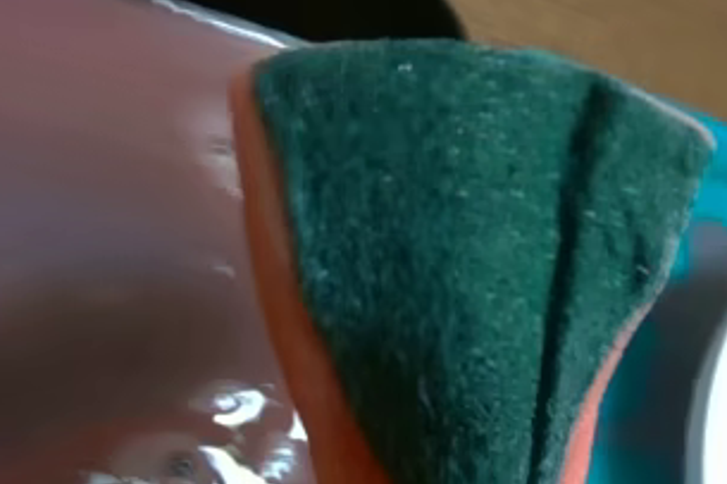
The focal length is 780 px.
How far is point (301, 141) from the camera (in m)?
0.086
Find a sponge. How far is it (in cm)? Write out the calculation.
Location: (489, 172)
Edges: (327, 350), (665, 270)
Size in the image = √((665 - 327)² + (350 - 270)²) = 347 px
True size ≈ 4.0 cm
Depth = focal length · true size / size in the image = 780 · 4.0 / 347 = 9.0 cm
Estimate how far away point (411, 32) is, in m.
0.238
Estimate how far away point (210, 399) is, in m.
0.201
